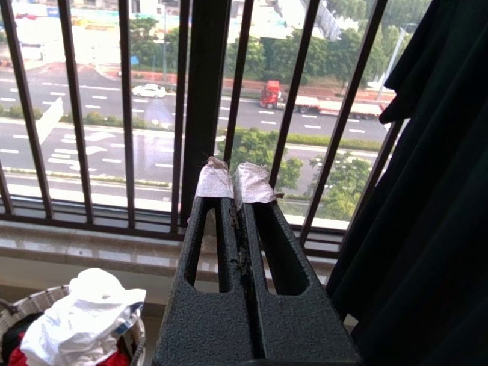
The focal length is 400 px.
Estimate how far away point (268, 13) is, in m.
0.781
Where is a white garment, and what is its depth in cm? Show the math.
Location: (73, 335)
Edges: (56, 300), (113, 353)
Apparent size = √((113 - 56)² + (353 - 300)²) = 78 px
True size ≈ 16.5 cm
Distance from the camera = focal length · true size / apparent size = 400 · 16.5 / 78 = 84.6 cm
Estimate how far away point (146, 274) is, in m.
1.243
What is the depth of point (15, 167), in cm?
116.5
